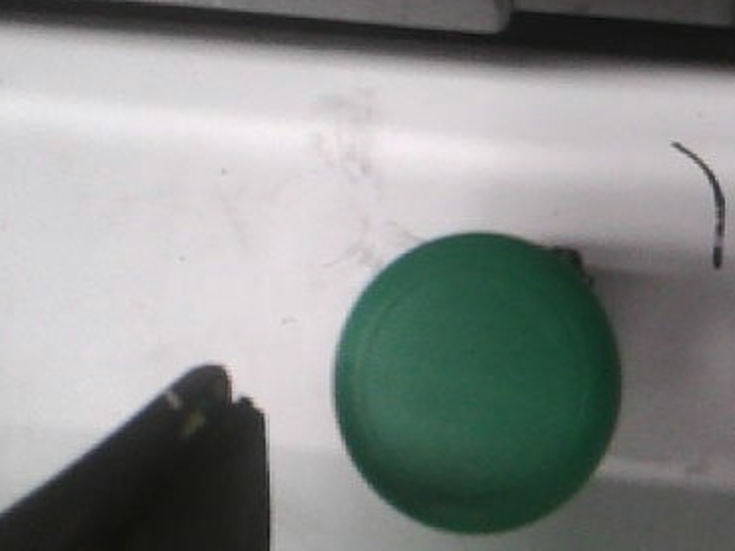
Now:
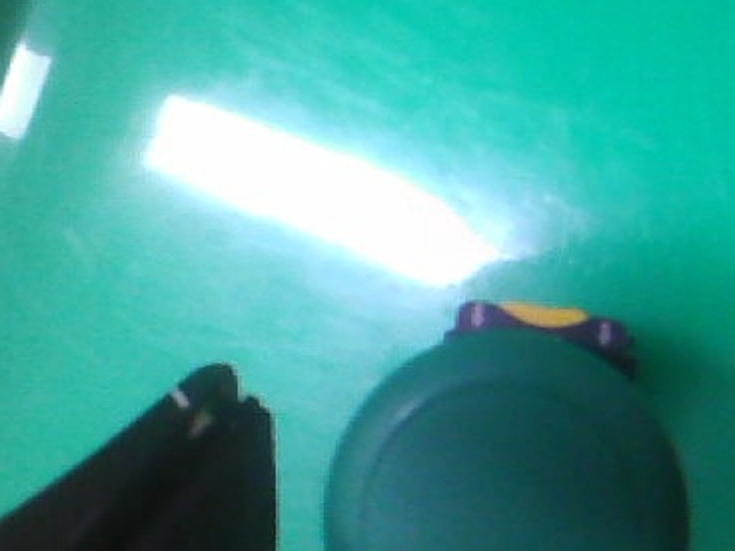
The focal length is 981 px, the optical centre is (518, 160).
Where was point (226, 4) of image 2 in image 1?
out of view
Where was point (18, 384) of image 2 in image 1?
out of view
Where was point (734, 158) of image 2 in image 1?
out of view
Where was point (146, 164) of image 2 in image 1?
out of view
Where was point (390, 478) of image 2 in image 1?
moved
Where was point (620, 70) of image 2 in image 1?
out of view
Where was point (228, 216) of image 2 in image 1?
out of view
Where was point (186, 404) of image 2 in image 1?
on the gripper
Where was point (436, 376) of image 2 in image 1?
moved
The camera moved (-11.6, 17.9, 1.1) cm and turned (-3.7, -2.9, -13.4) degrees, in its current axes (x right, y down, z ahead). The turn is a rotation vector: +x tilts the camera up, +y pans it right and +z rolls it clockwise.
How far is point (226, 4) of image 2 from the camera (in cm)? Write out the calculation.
Match in image 1: out of view, so can't triangulate
Depth by eye ≈ 18.7 cm
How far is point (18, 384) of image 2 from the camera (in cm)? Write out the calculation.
Match in image 1: out of view, so can't triangulate
Depth by eye ≈ 18.0 cm
